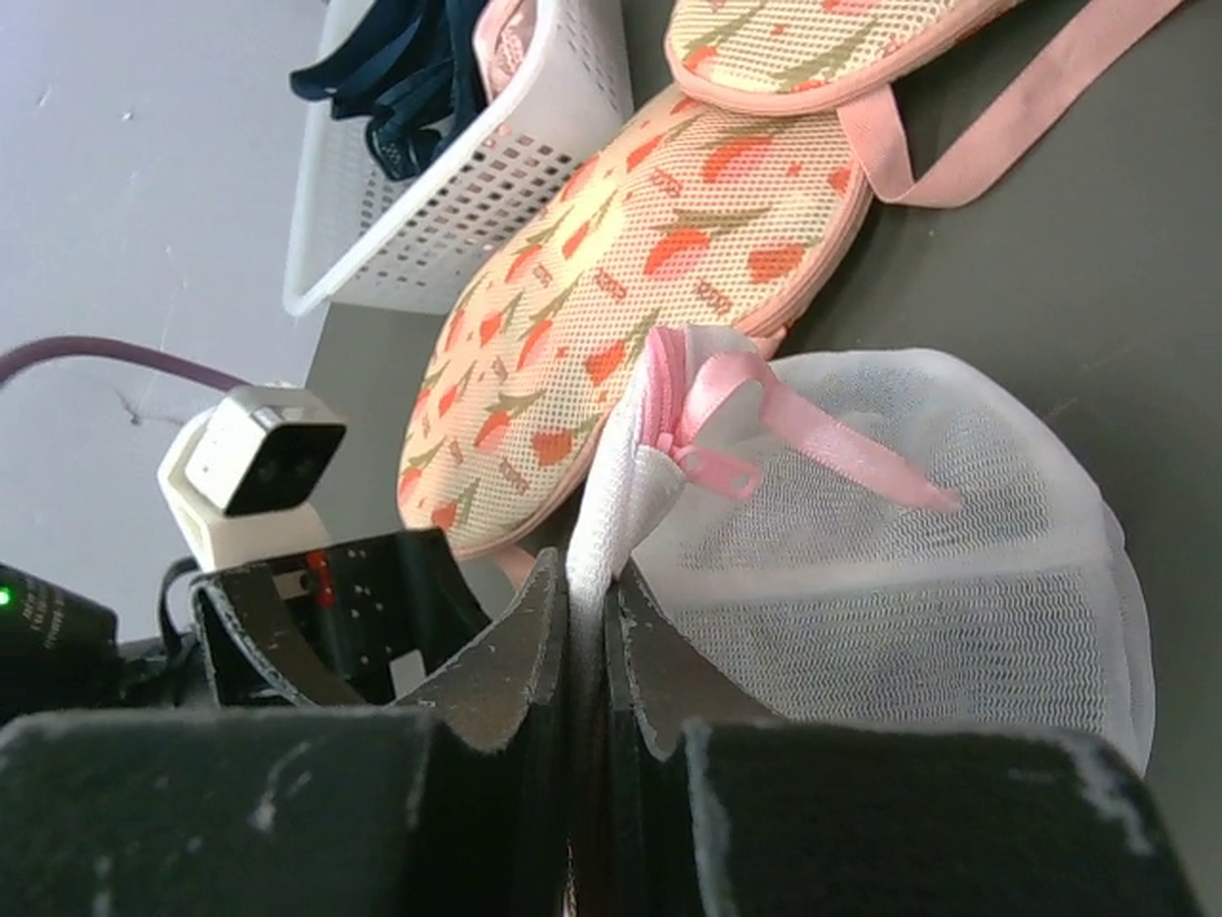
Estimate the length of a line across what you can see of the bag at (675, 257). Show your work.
Actual span ≈ 28.9 cm
Edge pixels: (401, 509), (829, 117)
Apparent span = √((829 − 401)² + (509 − 117)²) = 580 px
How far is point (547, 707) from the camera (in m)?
0.076
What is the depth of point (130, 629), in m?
0.684
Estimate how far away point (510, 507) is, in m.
0.352
